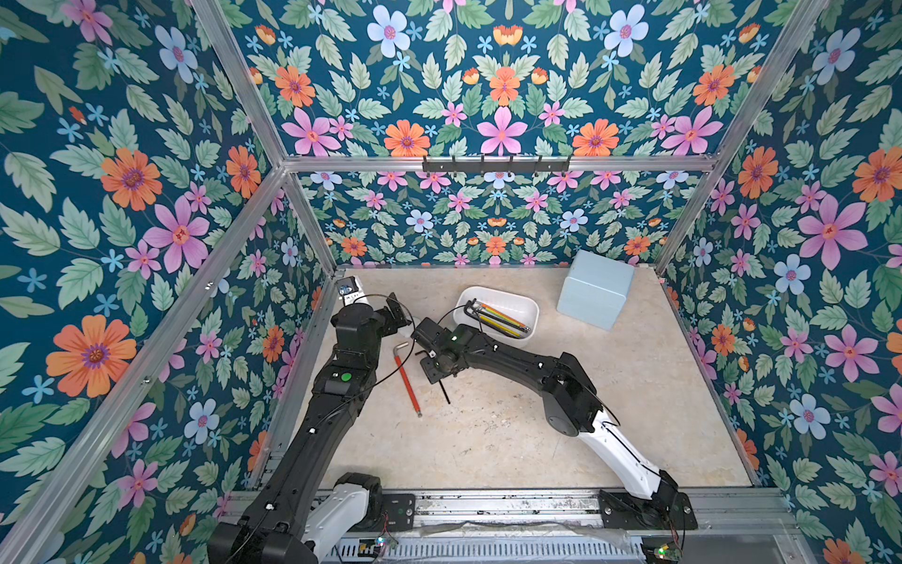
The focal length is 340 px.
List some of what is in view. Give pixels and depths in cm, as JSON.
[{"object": "red handled hex key", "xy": [397, 358], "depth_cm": 99.4}, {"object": "aluminium base rail", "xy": [610, 517], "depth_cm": 74.1}, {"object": "pale blue stacked box", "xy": [597, 290], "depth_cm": 94.9}]
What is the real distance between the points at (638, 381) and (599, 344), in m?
0.147
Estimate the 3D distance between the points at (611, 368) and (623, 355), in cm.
7.2
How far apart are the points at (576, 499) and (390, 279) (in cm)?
85.5
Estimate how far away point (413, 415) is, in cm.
90.4
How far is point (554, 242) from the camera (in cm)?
119.1
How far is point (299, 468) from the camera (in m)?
0.443
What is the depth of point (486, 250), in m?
1.215
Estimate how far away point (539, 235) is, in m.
1.168
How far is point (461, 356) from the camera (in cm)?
68.5
